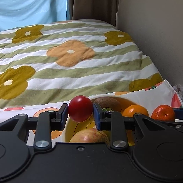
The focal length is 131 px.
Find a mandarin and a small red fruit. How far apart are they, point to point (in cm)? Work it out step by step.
Mandarin: at (162, 113), depth ≈ 15.1 cm
Small red fruit: at (80, 109), depth ≈ 14.3 cm
Difference in the image plane ≈ 11.5 cm
Depth difference = 15.1 − 14.3 = 0.8 cm
Straight-line distance = √(difference in the image plane² + depth difference²) = √(11.5² + 0.8²) = 11.5 cm
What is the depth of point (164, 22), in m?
0.708
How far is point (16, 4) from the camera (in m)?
1.128
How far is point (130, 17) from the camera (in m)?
1.069
